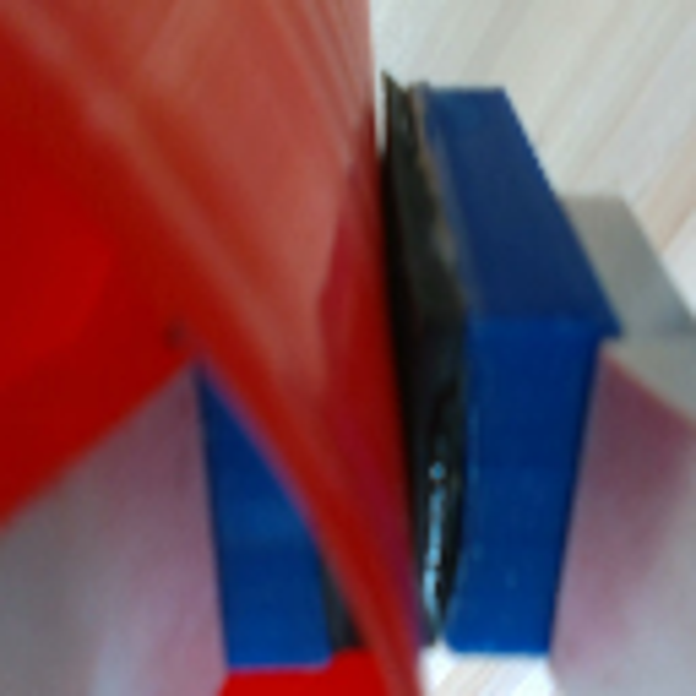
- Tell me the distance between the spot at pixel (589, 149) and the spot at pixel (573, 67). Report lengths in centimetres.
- 3.3cm
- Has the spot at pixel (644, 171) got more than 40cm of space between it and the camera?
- no
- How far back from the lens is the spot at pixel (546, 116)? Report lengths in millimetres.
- 305mm
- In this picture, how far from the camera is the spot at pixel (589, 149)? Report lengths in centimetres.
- 31.7cm
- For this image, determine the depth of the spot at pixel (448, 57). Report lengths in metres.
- 0.283m
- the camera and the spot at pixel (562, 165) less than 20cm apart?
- no
